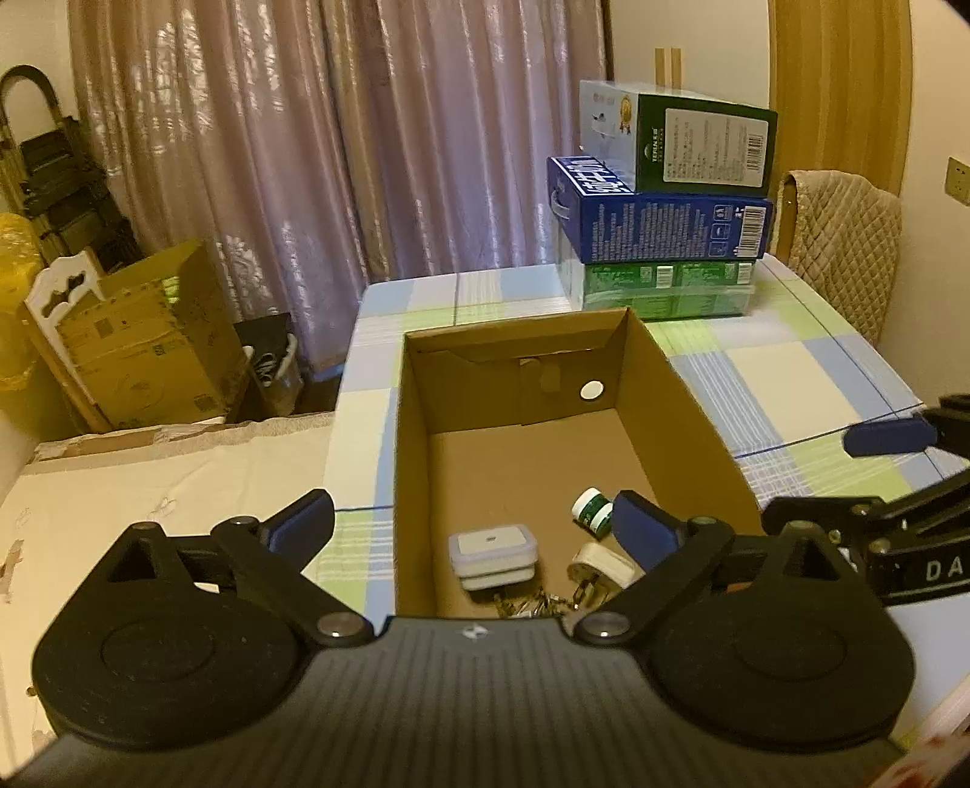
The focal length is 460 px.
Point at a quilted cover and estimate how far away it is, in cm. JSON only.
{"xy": [849, 243], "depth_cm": 67.9}
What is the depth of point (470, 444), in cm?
46.2
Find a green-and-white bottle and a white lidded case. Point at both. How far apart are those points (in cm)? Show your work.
Green-and-white bottle: pixel (591, 510), depth ≈ 35.6 cm
White lidded case: pixel (494, 549), depth ≈ 30.9 cm
Difference across the image ≈ 8.3 cm
Depth difference = 35.6 - 30.9 = 4.7 cm
Straight-line distance = √(difference across the image² + depth difference²) = √(8.3² + 4.7²) = 9.5 cm
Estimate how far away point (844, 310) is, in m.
0.766
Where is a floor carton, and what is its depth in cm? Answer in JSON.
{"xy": [145, 340], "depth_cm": 84.8}
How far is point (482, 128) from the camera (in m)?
1.296
